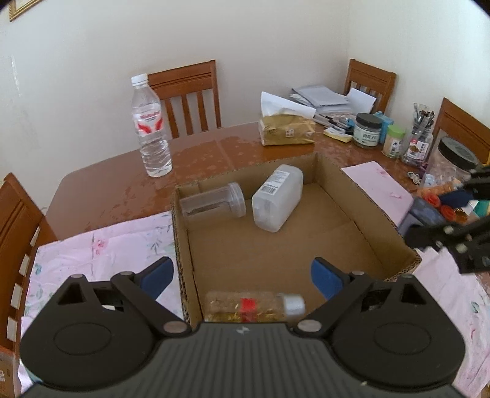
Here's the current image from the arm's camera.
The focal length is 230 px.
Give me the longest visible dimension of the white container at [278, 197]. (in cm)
approximately 10.1 cm
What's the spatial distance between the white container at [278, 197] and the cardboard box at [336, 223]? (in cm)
approximately 10.9 cm
